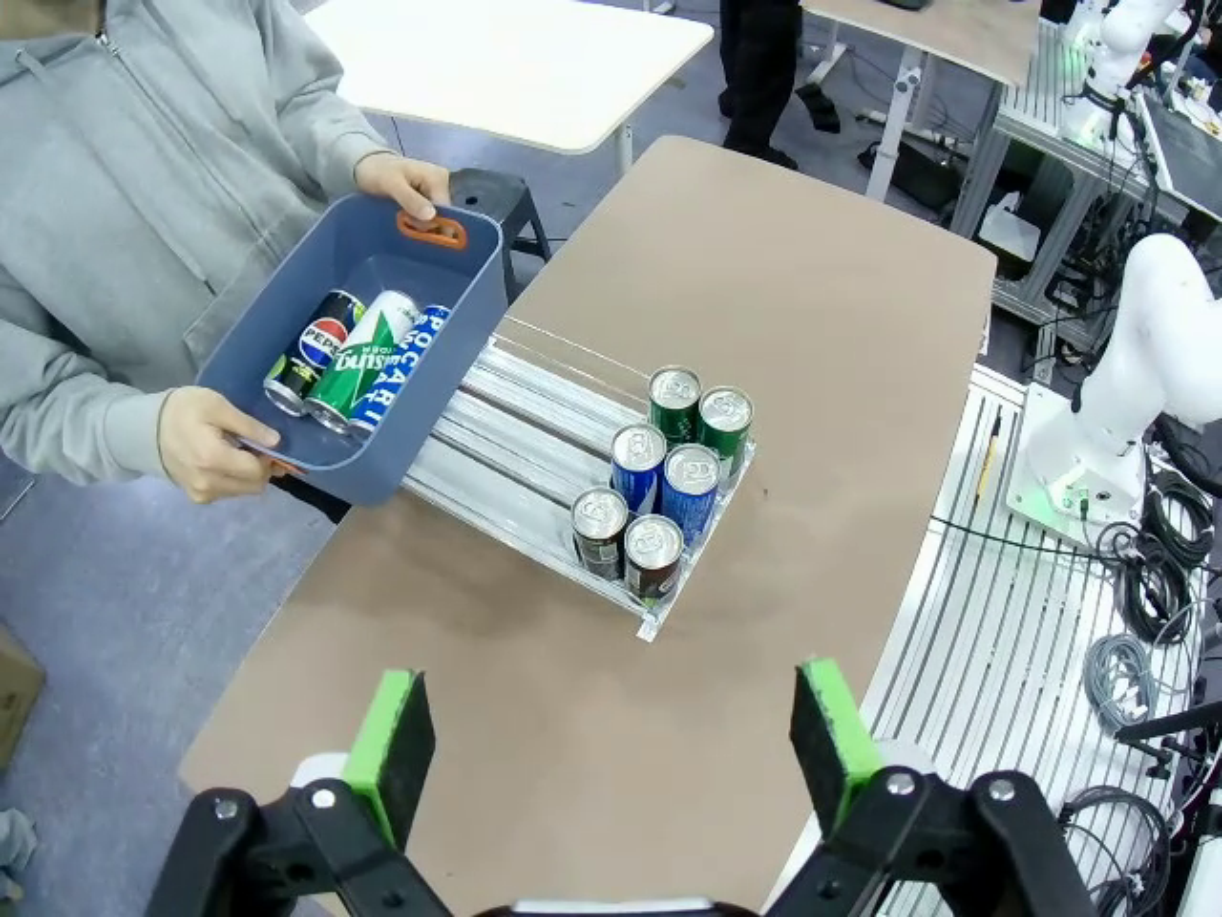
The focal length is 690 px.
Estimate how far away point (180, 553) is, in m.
1.706
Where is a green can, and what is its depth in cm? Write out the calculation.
Pixel: (728, 411)
Edges: (699, 433), (747, 433)
Span in pixels = 747 - 699 = 48 px
Real span: about 4.5 cm
Distance = focal length * real span / span in pixels = 690 * 4.5 / 48 = 64.7 cm
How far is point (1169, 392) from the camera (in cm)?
57.7
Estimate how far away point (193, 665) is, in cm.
154.6
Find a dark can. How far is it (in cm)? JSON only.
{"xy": [308, 358], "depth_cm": 63.3}
